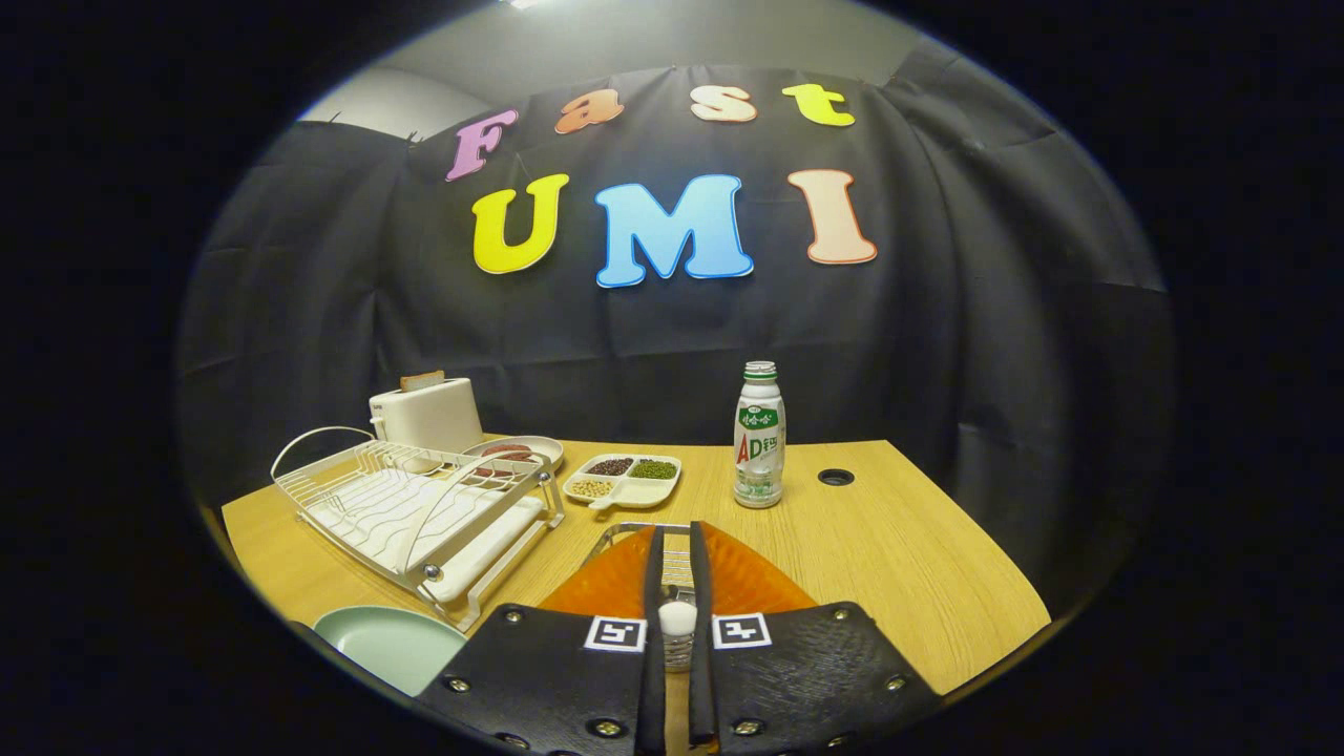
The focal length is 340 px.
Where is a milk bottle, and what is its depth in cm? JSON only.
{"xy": [758, 434], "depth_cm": 37.4}
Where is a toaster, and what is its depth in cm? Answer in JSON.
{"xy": [424, 414], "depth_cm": 47.5}
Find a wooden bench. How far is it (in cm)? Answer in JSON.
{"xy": [903, 567], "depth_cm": 23.1}
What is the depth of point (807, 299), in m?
0.670
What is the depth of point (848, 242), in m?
0.632
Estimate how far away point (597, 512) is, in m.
0.399
